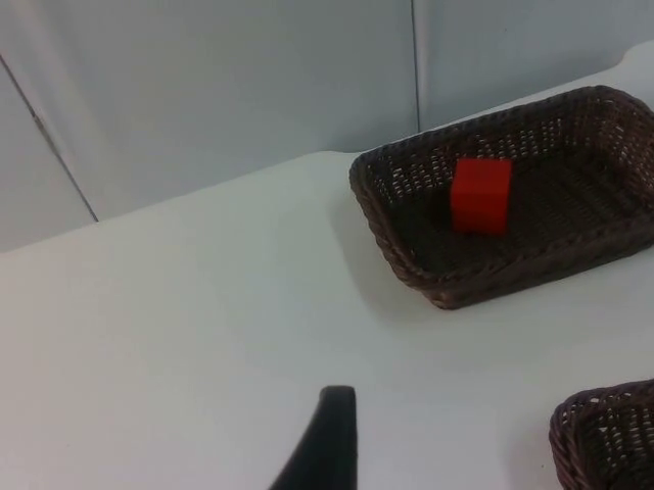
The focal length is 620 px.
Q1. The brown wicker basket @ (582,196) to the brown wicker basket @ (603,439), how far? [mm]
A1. 263 mm

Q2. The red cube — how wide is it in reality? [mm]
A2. 48 mm

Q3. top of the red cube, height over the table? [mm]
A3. 72 mm

